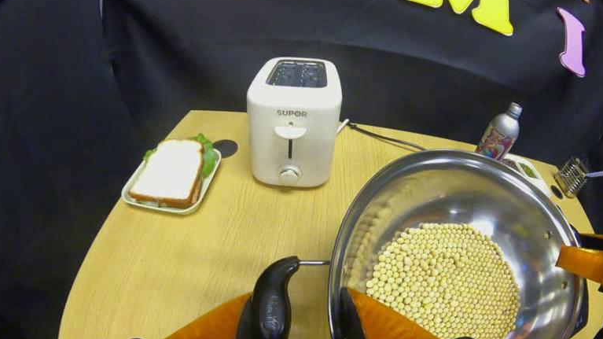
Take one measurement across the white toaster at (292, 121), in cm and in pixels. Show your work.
Actual span ≈ 10.7 cm
Edge pixels: (249, 119), (337, 124)
Span in pixels = √((337 - 249)² + (124 - 119)²) = 88 px
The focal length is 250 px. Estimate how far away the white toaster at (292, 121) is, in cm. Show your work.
Distance = focal length · actual span / span in pixels = 250 · 10.7 / 88 = 30.4 cm
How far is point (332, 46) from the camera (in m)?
0.478
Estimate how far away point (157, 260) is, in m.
0.266
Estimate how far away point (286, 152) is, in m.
0.321
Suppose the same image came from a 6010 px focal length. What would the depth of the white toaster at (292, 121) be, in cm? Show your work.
Distance = focal length · actual span / span in pixels = 6010 · 10.7 / 88 = 730.8 cm
